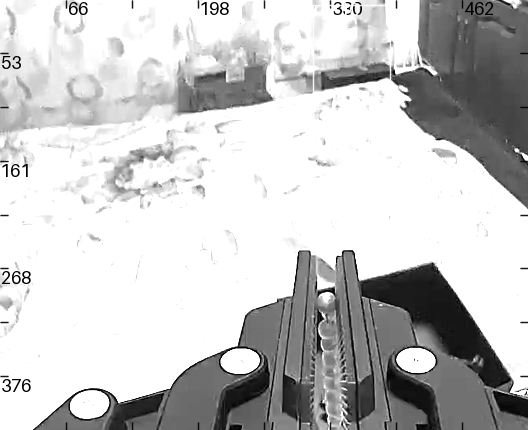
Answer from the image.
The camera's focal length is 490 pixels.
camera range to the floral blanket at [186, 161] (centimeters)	121.5
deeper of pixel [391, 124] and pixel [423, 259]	pixel [391, 124]
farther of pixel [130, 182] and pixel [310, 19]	pixel [310, 19]
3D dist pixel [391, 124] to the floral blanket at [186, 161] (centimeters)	56.4
